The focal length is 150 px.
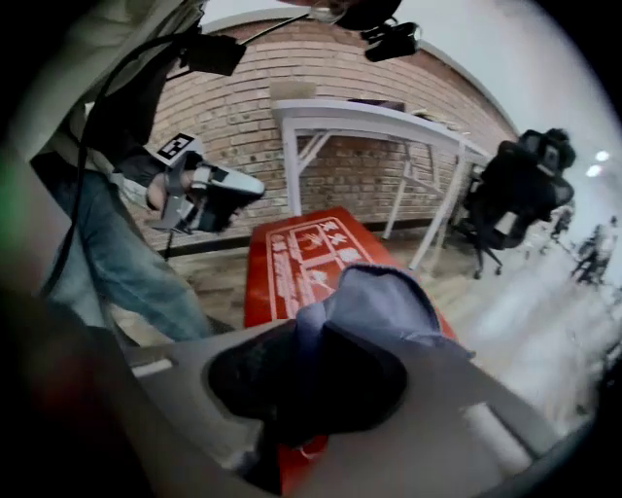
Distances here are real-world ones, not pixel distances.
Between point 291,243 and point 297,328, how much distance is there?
0.138m

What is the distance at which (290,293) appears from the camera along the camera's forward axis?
6.02 inches

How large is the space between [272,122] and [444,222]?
5.999 ft

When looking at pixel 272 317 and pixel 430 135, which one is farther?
pixel 430 135

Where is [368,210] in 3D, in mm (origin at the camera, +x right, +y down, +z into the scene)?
(451, -296, 1095)

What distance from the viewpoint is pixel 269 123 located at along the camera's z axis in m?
0.644

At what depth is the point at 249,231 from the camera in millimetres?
1045

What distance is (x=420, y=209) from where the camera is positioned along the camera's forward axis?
1.165 meters

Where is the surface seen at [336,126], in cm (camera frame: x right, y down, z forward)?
(6.7, -32.3, 32.3)

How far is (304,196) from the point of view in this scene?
953 mm

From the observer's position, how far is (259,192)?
20.8 cm

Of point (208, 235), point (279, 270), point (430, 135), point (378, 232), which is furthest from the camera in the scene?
point (378, 232)

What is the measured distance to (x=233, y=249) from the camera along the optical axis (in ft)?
3.567

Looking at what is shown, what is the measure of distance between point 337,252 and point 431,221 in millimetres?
1624

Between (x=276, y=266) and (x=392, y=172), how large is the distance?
112.0 cm

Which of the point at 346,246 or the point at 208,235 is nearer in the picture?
the point at 346,246

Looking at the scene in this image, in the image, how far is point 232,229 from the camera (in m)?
1.002

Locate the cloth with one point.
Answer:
(375, 297)

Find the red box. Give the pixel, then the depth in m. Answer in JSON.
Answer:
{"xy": [292, 253], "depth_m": 0.203}
